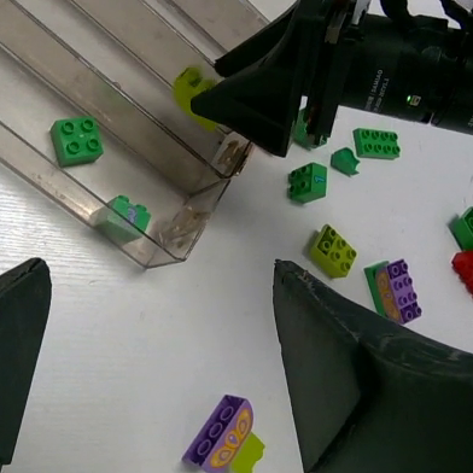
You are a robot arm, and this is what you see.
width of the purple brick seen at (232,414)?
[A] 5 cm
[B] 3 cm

B

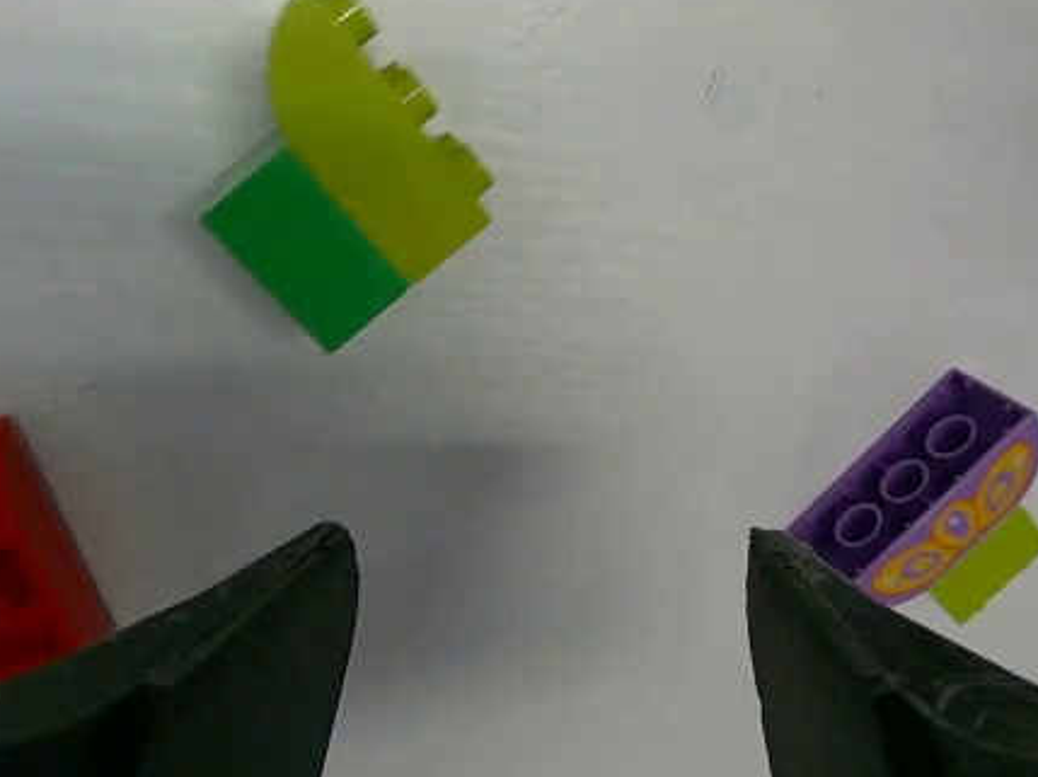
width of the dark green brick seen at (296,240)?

2 cm.

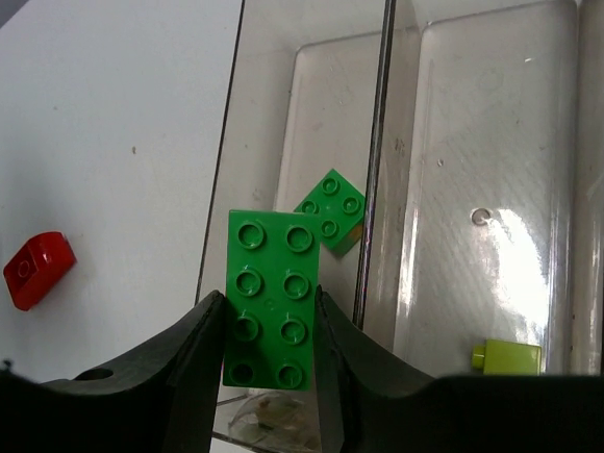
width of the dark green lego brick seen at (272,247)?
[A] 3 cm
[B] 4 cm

A

